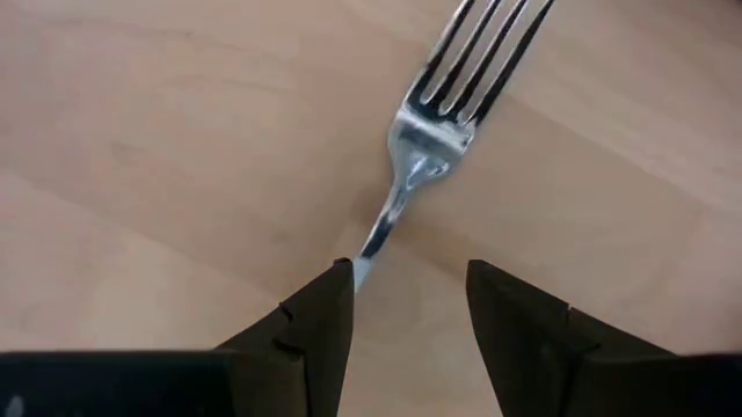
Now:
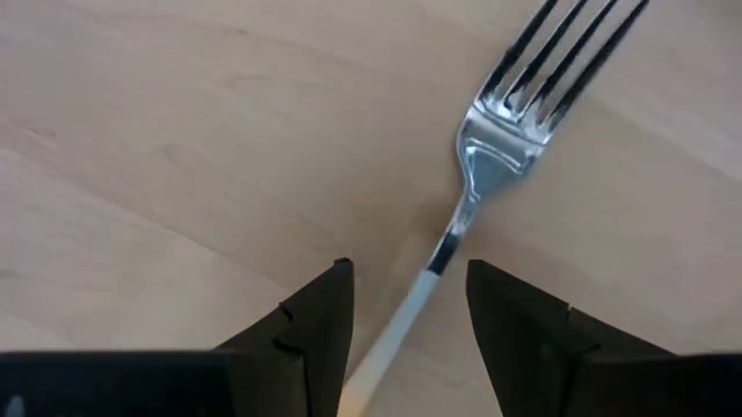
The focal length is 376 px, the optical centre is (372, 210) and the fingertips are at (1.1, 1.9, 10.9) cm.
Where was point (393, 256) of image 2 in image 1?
[334, 243]
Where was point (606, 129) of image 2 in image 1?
[525, 123]
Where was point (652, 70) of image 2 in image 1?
[560, 68]
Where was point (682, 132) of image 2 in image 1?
[591, 126]
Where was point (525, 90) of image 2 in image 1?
[450, 91]
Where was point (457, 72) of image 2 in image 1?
[385, 72]
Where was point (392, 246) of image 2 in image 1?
[333, 234]
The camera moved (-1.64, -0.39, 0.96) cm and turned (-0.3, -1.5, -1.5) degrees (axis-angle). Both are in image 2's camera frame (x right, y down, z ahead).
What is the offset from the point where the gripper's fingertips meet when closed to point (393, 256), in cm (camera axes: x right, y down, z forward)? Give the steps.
Match in image 1: (334, 243)
Lens distortion: small
Without the rotation = (334, 243) rotated by (0.3, 1.5, 1.5) degrees = (343, 240)
Shift in x = 343 − 393 = -50 px
Pixels from centre = 343 − 372 = -29 px
Depth = (focal length × move right − pixels from centre × move ahead) ÷ shift = (376 × (-1.64) − (-29) × 0.96) ÷ (-50) = (-616.64 − (-27.84)) ÷ (-50) = -588.8 ÷ (-50) = 11.8 cm
Right of the camera = (x − centre x) × depth ÷ focal length = (393 − 372) × 11.8 ÷ 376 = 0.7 cm
Down from the camera = (y − centre y) × depth ÷ focal length = (256 − 210) × 11.8 ÷ 376 = 1.4 cm
From the fingertips = (right, down, depth) − fingertips = (0.7, 1.4, 11.8) − (1.1, 1.9, 10.9) = (-0.4, -0.5, 0.9) cm
Is that point where the fingertips would close? maybe
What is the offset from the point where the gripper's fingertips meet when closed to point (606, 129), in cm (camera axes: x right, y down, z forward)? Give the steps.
Match in image 1: (525, 123)
Lens distortion: small
Without the rotation = (525, 123) rotated by (0.3, 1.5, 1.5) degrees = (539, 124)
Shift in x = 539 − 606 = -67 px
Pixels from centre = 539 − 372 = 167 px
Depth = (focal length × move right − pixels from centre × move ahead) ÷ shift = (376 × (-1.64) − 167 × 0.96) ÷ (-67) = (-616.64 − 160.32) ÷ (-67) = -776.96 ÷ (-67) = 11.6 cm
Right of the camera = (x − centre x) × depth ÷ focal length = (606 − 372) × 11.6 ÷ 376 = 7.2 cm
Down from the camera = (y − centre y) × depth ÷ focal length = (129 − 210) × 11.6 ÷ 376 = -2.5 cm
From the fingertips = (right, down, depth) − fingertips = (7.2, -2.5, 11.6) − (1.1, 1.9, 10.9) = (6.1, -4.4, 0.7) cm
Is that point where the fingertips would close? no
